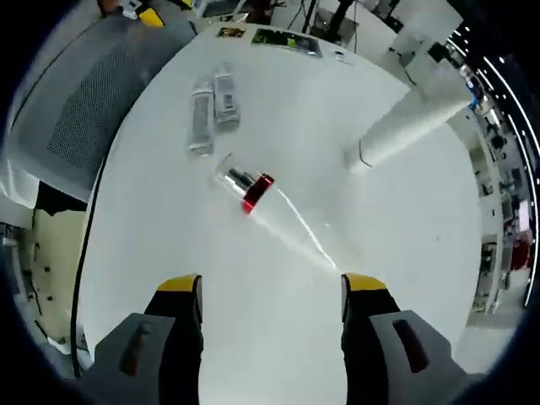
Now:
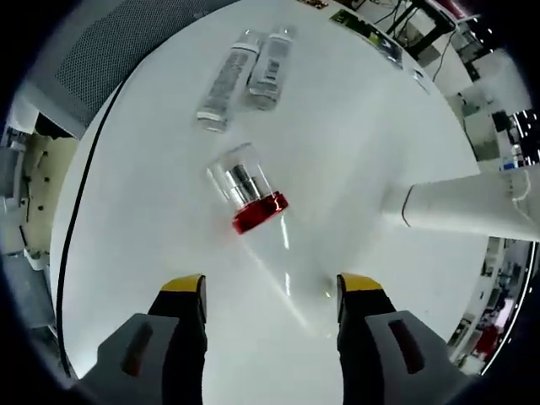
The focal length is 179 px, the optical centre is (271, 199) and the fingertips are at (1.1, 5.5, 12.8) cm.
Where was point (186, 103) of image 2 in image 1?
[173, 144]
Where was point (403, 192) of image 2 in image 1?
[356, 146]
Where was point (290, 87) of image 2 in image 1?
[245, 107]
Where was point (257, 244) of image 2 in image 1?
[265, 213]
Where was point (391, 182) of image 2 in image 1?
[346, 145]
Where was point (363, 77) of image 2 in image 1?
[294, 78]
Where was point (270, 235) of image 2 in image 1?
[273, 203]
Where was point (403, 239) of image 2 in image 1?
[375, 179]
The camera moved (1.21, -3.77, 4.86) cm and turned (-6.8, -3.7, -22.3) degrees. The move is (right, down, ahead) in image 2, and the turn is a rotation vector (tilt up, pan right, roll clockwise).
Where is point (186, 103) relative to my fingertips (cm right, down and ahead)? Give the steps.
In image 1: (173, 144)
Lens distortion: too large to triangulate
Estimated depth: about 14.1 cm
Right of the camera: about -8.3 cm
Down from the camera: about -9.3 cm
Offset = (right, down, depth) - fingertips = (-8.3, -9.3, 14.1) - (1.1, 5.5, 12.8) = (-9.4, -14.8, 1.3) cm
Between the fingers? no
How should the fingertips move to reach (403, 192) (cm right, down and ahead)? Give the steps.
In image 1: (356, 146)
Lens distortion: too large to triangulate
Estimated depth: about 14.3 cm
Right of the camera: about 13.2 cm
Down from the camera: about -0.6 cm
Offset = (right, down, depth) - fingertips = (13.2, -0.6, 14.3) - (1.1, 5.5, 12.8) = (12.1, -6.1, 1.5) cm
Between the fingers? no
